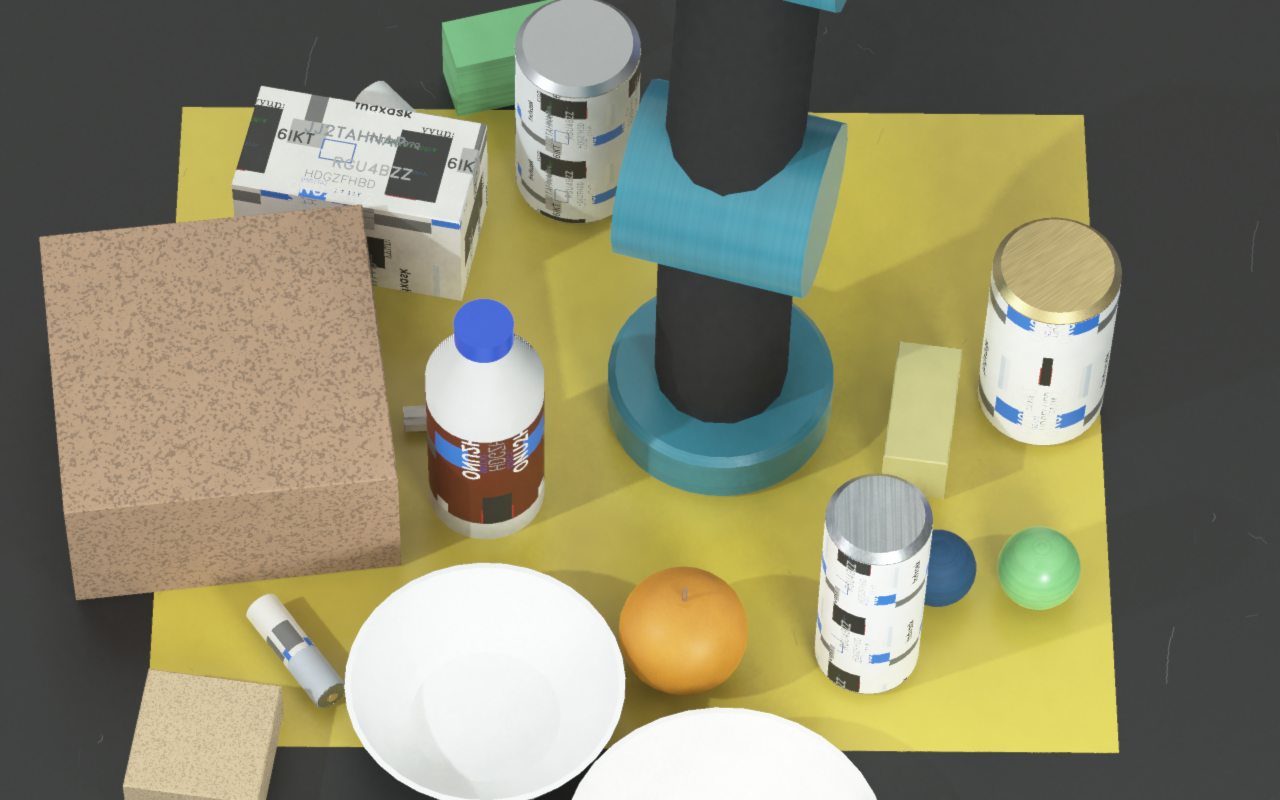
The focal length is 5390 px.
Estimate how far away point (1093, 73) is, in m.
2.964
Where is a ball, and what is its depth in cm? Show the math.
Location: (948, 569)
Edge pixels: (948, 604), (956, 534)
Span in pixels = sqrt((956 - 948)^2 + (604 - 534)^2) = 70 px
Actual span: about 3.6 cm
Distance from the camera = focal length * actual span / span in pixels = 5390 * 3.6 / 70 = 277.2 cm
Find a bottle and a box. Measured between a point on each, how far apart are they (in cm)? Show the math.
Bottle: at (485, 425), depth: about 270.3 cm
Box: at (379, 171), depth: about 283.1 cm
Gap in the image plane: about 14.5 cm
Depth gap = 283.1 - 270.3 = 12.8 cm
Total distance = sqrt(gap in the image plane^2 + depth gap^2) = sqrt(14.5^2 + 12.8^2) = 19.3 cm
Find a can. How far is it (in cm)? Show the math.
Location: (1048, 331)
Edge pixels: (986, 322), (1111, 340)
Span in pixels = sqrt((1111 - 986)^2 + (340 - 322)^2) = 126 px
Actual span: about 6.4 cm
Distance from the camera = focal length * actual span / span in pixels = 5390 * 6.4 / 126 = 273.8 cm
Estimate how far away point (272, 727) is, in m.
2.697
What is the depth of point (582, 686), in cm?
272.9
